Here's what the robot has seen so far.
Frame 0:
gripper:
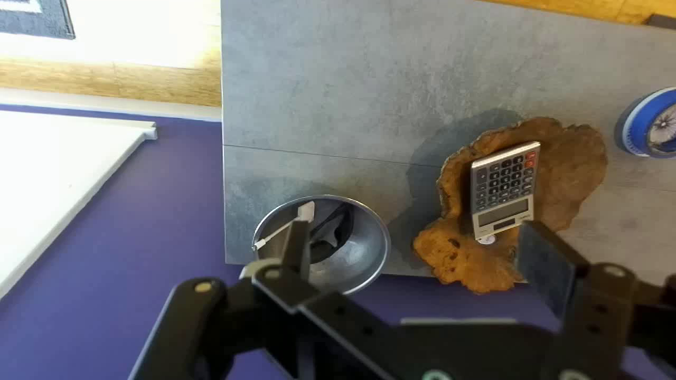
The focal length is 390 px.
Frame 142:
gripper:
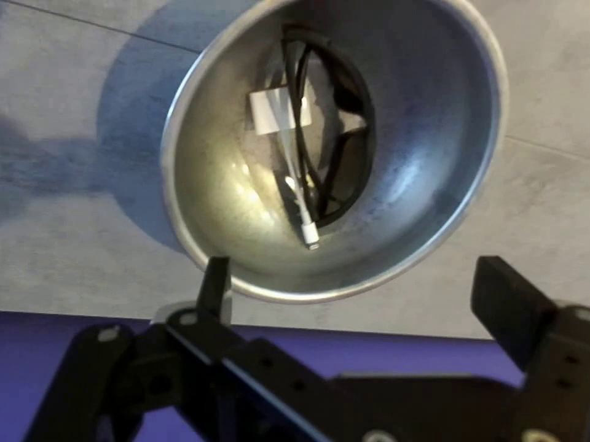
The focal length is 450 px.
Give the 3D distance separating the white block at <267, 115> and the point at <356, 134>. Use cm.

Approx. 7.0 cm.

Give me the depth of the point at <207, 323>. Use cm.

Approx. 11.2 cm.

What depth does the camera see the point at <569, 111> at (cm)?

Approx. 37.4 cm.

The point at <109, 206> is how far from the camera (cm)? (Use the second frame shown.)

Approx. 30.8 cm.

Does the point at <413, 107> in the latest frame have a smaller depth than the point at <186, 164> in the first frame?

Yes.

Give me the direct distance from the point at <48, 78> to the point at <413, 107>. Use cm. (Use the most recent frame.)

Approx. 23.1 cm.

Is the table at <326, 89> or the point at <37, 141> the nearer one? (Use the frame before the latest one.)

The table at <326, 89>.

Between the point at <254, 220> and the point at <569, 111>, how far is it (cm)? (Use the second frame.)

Approx. 26.7 cm.

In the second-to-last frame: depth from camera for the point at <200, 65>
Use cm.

Approx. 124.2 cm.

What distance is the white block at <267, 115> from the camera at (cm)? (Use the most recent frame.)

Approx. 28.5 cm.

